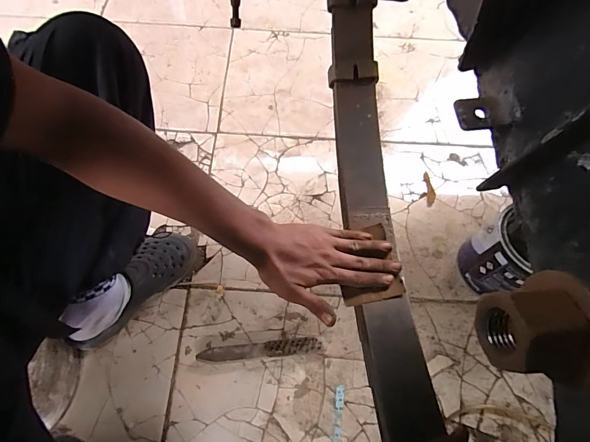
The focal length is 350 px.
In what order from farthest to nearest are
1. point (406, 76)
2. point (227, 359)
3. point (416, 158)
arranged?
1. point (406, 76)
2. point (416, 158)
3. point (227, 359)

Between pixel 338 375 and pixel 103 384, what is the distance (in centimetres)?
41.0

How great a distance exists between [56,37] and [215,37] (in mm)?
689

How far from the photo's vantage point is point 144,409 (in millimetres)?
578

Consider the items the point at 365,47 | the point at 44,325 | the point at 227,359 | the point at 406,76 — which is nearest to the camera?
the point at 44,325

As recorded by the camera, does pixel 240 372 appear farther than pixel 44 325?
Yes

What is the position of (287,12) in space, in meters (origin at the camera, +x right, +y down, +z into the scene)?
(-0.024, -0.626, 1.085)

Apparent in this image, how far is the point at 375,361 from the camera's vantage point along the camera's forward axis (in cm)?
41.9

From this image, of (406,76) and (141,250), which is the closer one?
(141,250)

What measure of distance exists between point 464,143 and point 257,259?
27.58 inches

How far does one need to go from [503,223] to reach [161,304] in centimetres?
63.2

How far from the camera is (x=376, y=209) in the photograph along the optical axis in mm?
512

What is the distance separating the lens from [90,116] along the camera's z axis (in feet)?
1.061

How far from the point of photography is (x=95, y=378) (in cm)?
58.9

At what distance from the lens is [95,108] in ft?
1.076

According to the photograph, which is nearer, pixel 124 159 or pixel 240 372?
pixel 124 159

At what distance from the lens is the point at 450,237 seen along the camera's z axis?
771 millimetres

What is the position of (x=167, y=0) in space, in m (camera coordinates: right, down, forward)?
(-0.387, -0.667, 1.076)

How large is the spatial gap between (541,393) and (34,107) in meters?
0.833

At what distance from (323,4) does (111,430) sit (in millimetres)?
1184

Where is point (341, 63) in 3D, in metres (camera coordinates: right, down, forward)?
(0.069, -0.237, 0.545)

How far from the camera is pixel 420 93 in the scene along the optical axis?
0.960 meters

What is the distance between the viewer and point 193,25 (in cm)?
101.5
